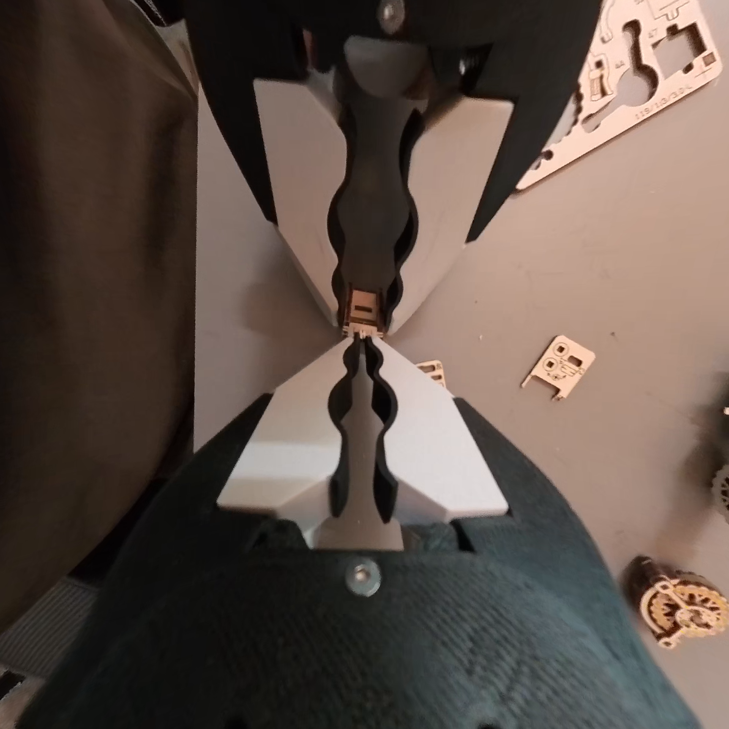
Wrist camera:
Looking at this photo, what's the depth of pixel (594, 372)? Pixel (594, 372) sits about 6.3 inches away.
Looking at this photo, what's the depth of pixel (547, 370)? Pixel (547, 370) sits about 6.3 inches away.
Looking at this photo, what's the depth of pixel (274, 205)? Pixel (274, 205) sits about 4.1 inches away.
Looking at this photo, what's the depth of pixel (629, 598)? Pixel (629, 598) sits about 6.9 inches away.
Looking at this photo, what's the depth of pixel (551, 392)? Pixel (551, 392) sits about 6.4 inches away.
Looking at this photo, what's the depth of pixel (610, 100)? Pixel (610, 100) sits about 5.3 inches away.
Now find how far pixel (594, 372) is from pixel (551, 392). They're about 0.9 inches apart.
